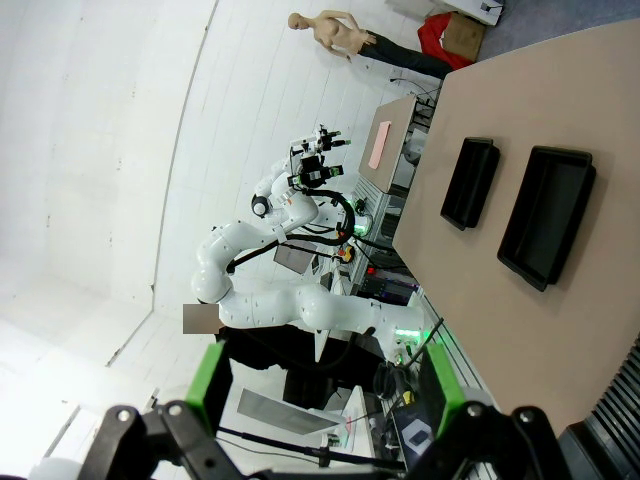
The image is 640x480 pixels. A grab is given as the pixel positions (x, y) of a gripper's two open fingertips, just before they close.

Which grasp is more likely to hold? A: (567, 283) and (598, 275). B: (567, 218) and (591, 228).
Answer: B

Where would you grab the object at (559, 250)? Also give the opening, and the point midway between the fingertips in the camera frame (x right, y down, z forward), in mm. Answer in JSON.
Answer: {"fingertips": [[569, 175], [578, 143]], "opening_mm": 49, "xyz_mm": [354, -126, 401]}

